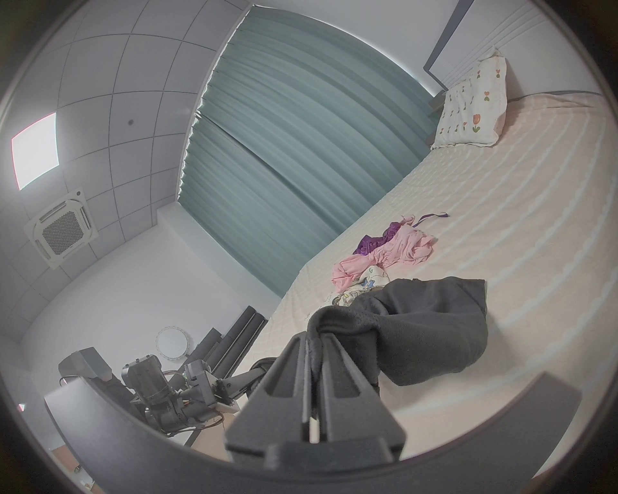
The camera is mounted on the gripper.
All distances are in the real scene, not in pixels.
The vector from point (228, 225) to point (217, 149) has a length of 113 cm.
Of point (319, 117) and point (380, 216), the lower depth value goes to point (380, 216).
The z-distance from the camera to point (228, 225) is 244 cm.
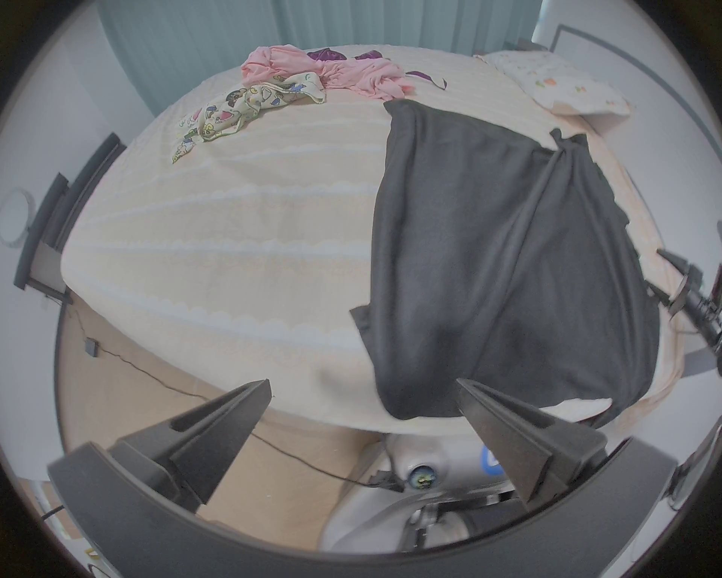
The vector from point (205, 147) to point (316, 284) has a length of 38 cm.
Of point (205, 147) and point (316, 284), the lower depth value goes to point (316, 284).
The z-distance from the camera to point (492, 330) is 14 cm.
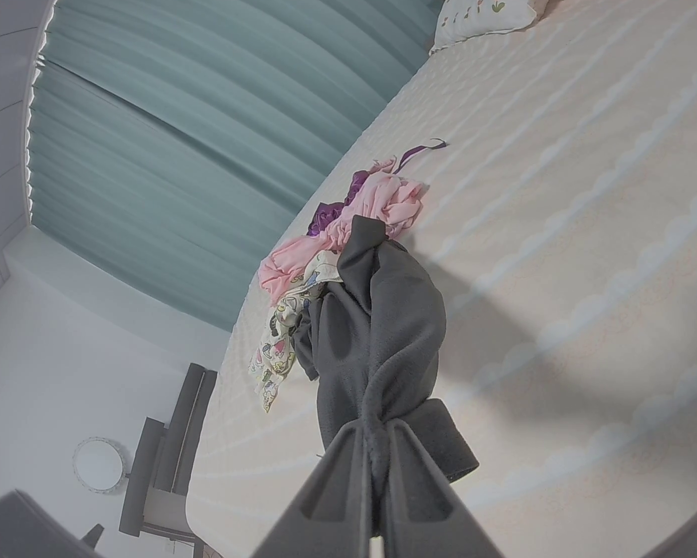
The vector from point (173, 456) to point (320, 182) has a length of 248 cm.
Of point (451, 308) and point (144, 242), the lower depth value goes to point (451, 308).
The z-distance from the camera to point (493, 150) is 28 cm.
